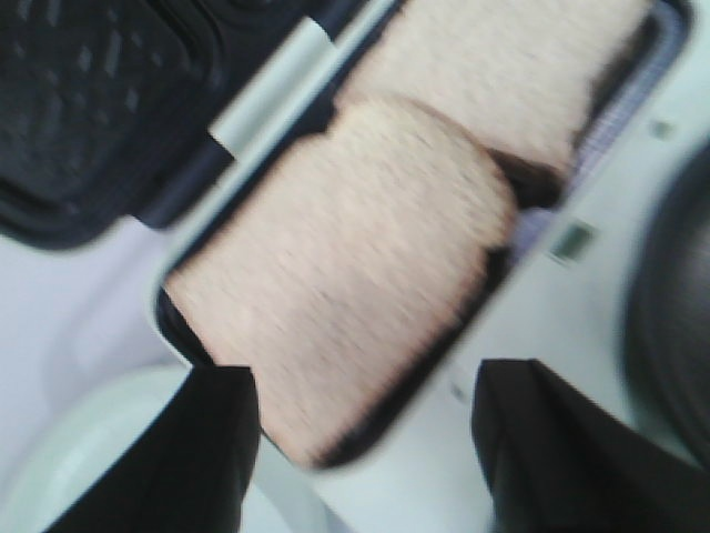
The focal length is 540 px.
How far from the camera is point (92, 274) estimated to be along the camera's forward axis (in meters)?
0.34

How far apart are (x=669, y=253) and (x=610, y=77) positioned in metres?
0.07

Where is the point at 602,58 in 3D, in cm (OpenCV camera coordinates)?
(9.5, -7.4, 20.8)

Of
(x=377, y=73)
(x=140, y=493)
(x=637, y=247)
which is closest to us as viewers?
(x=140, y=493)

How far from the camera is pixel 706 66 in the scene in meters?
0.21

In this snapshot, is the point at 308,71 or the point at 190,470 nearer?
the point at 190,470

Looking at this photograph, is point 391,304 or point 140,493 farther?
point 391,304

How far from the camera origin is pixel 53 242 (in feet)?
0.79

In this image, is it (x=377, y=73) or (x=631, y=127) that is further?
(x=377, y=73)

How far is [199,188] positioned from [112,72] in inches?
2.32

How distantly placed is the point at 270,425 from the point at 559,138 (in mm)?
148

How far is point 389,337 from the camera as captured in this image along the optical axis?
0.642ft

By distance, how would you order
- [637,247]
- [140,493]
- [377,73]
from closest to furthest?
[140,493] → [637,247] → [377,73]

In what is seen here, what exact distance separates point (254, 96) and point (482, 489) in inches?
6.77

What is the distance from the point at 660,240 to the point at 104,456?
0.926 ft

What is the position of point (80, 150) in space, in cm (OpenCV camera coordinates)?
(-11.8, -4.5, 24.0)

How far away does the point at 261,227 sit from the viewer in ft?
0.73

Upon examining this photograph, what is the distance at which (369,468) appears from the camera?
19.6cm

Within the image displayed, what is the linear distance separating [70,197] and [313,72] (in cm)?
12.0

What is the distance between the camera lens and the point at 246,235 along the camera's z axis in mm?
223

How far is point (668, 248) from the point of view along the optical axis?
0.617 ft

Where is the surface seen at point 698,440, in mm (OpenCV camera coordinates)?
(99, 53, 157)

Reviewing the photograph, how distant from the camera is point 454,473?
0.613 feet
